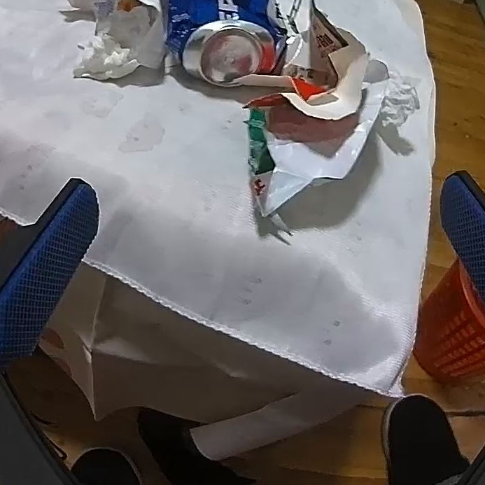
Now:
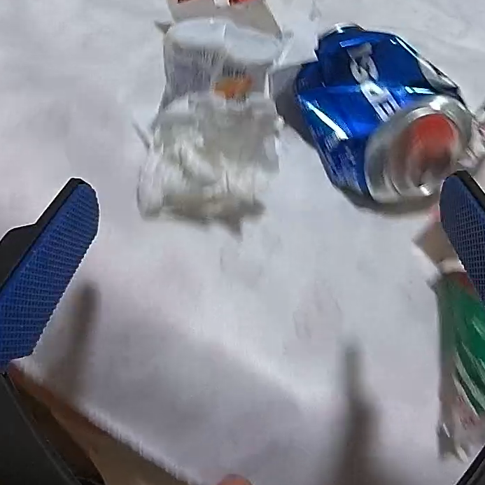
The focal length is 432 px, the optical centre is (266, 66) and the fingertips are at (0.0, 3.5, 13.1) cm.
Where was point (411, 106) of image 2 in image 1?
[208, 22]
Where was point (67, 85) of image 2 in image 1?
out of view
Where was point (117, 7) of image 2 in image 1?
[32, 8]
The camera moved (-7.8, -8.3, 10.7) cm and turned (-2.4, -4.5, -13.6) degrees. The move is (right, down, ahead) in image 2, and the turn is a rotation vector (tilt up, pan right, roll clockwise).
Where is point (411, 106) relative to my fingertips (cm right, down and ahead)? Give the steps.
In image 1: (208, 22)
Lens distortion: small
Without the rotation = (208, 22) rotated by (2.4, 4.5, 13.6) degrees = (256, -4)
Disparity in x = 256 - 411 = -155 px
Pixels from centre = 256 - 266 = -10 px
Depth = (focal length * move right - pixels from centre * move ahead) / disparity = (432 * (-7.8) - (-10) * 10.7) / (-155) = (-3369.6 - (-107)) / (-155) = -3262.6 / (-155) = 21.0 cm
Right of the camera ≈ 7.3 cm
Down from the camera ≈ 2.0 cm
Offset = (right, down, depth) - fingertips = (7.3, 2.0, 21.0) - (0.0, 3.5, 13.1) = (7.3, -1.5, 7.9) cm
Between the fingers? no
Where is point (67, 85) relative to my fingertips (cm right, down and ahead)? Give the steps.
In image 1: out of view, so can't triangulate
Depth by eye ≈ 21.1 cm
Right of the camera ≈ -10.5 cm
Down from the camera ≈ 1.0 cm
Offset = (right, down, depth) - fingertips = (-10.5, 1.0, 21.1) - (0.0, 3.5, 13.1) = (-10.5, -2.5, 8.0) cm
Between the fingers? no
